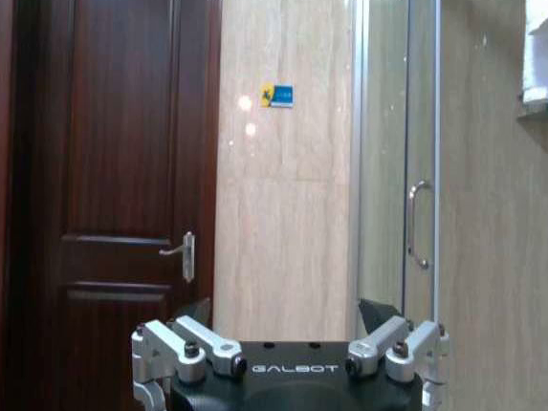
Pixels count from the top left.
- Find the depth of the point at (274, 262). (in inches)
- Depth: 46.2 inches.
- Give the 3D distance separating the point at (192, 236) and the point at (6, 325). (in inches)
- Estimated: 27.6 inches.
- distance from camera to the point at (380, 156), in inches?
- Looks like 46.5 inches.
